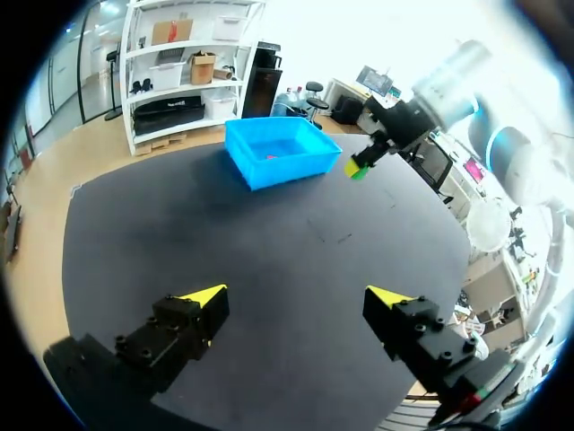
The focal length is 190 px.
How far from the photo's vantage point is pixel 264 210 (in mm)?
330

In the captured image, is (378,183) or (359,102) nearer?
(378,183)

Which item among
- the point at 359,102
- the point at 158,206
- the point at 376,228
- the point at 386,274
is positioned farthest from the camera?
the point at 359,102

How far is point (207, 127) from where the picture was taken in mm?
1644

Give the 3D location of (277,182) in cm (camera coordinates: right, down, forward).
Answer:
(-3.7, -7.6, 37.9)

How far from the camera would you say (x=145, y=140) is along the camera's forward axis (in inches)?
45.80

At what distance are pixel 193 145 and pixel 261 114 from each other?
0.892 metres

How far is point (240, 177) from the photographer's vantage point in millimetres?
364

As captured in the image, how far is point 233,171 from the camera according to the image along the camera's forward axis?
14.56 inches

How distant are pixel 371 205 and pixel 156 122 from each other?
176.9 centimetres

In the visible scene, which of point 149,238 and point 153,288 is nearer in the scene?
point 153,288

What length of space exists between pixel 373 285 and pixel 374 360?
13.5cm

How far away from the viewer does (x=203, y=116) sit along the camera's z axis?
57.12 inches

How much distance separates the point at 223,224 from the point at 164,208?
0.378 feet

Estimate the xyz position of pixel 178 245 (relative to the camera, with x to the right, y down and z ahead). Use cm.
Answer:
(-17.6, 3.9, 24.3)

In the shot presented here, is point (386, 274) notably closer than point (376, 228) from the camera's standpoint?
Yes

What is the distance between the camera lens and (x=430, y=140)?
1.264 meters

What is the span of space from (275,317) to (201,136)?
1.811 m

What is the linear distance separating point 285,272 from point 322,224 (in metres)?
0.123

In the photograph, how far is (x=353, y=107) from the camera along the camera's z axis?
2.524 metres

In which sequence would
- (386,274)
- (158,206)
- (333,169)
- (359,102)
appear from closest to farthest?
(158,206), (386,274), (333,169), (359,102)

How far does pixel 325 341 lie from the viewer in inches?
8.72

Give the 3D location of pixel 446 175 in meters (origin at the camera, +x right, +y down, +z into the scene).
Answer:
(1.217, -0.358, 1.137)
